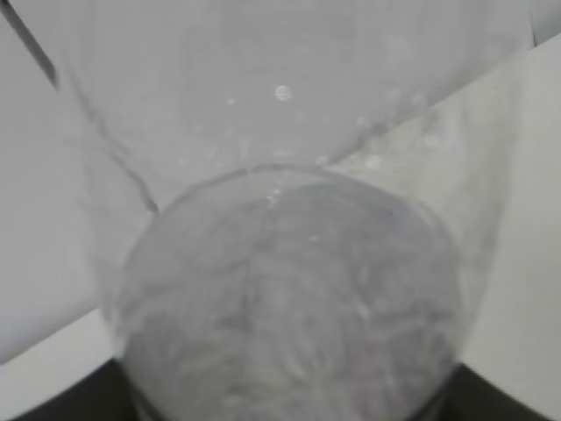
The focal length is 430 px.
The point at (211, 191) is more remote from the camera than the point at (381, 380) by 0.243 m.
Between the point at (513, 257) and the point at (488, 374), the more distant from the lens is the point at (513, 257).
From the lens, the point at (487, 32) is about 0.411 m away.
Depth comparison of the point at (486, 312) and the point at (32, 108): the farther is the point at (32, 108).
